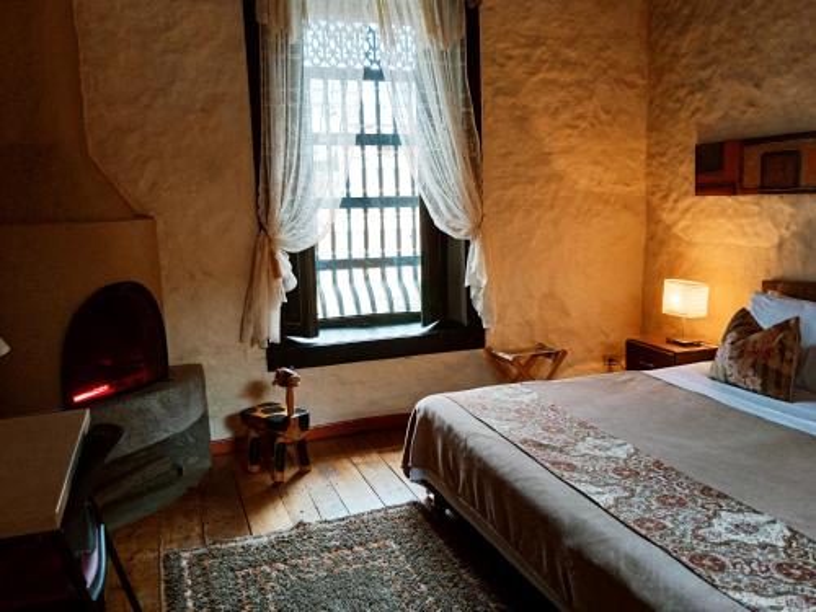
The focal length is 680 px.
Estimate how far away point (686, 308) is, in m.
4.04
